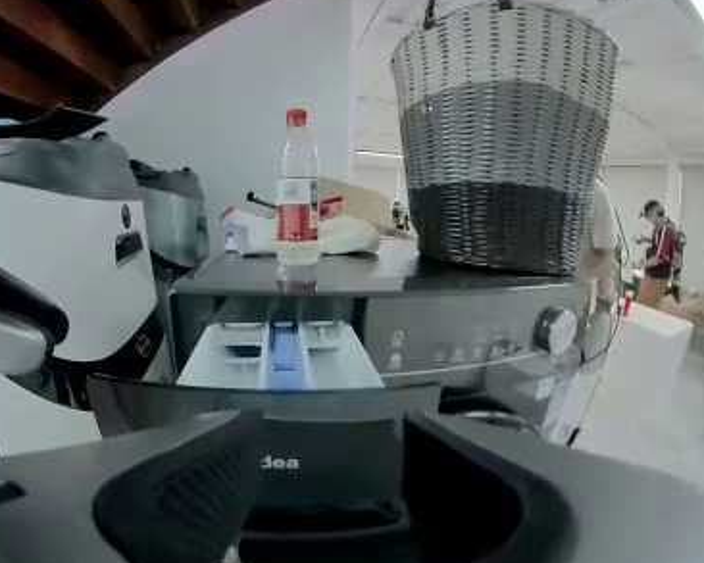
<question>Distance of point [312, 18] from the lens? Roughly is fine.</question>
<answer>1348 mm.</answer>
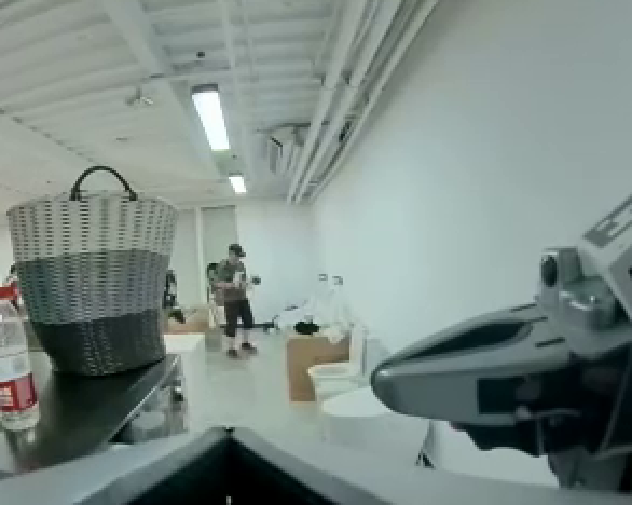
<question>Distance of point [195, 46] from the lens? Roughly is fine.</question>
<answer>1951 mm.</answer>
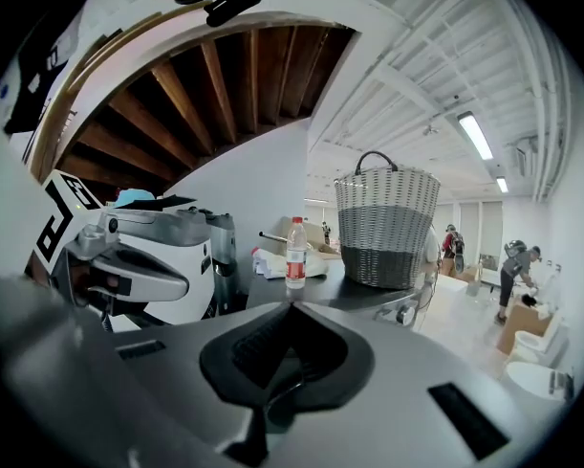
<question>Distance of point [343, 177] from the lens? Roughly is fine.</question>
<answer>527 mm.</answer>
